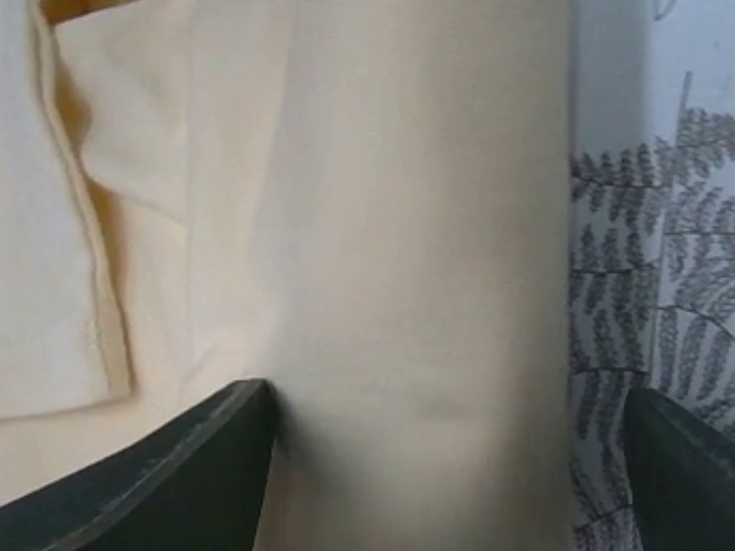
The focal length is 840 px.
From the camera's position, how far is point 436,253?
129 mm

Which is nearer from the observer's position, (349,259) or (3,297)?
(349,259)

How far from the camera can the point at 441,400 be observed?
0.132 meters

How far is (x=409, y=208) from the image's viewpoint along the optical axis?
12.9 centimetres

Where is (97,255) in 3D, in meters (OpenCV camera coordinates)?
(-0.069, -0.005, 0.225)

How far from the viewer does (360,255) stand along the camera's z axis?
132mm

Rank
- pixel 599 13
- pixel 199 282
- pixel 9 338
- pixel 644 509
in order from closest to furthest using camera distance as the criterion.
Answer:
pixel 644 509 → pixel 599 13 → pixel 199 282 → pixel 9 338

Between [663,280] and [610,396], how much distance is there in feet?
0.078

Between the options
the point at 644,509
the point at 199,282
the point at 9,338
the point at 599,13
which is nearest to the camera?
the point at 644,509

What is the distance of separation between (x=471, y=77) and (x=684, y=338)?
2.34 inches

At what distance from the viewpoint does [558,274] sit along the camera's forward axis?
0.138 metres

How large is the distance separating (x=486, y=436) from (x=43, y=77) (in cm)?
15.6

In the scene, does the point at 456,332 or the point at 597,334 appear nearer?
the point at 456,332

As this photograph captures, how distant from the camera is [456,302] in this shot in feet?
0.427

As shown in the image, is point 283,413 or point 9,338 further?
point 9,338

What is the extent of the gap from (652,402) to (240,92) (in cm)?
9.7

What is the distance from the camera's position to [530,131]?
13.3 cm

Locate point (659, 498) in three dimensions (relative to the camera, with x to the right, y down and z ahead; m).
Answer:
(0.043, 0.033, 0.119)

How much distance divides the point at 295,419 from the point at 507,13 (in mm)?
75

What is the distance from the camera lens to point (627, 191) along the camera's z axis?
0.148 metres

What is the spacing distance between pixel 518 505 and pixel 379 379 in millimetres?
31

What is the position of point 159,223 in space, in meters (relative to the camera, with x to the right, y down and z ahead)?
(-0.051, -0.013, 0.213)

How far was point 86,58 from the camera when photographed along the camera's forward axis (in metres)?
0.216
